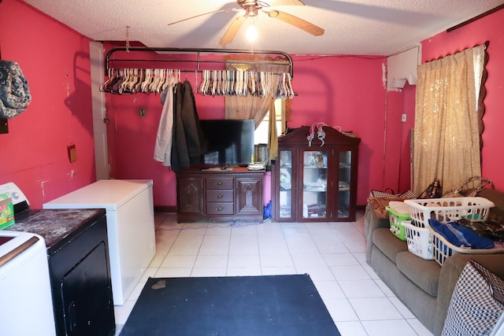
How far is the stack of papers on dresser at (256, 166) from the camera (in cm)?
394.5
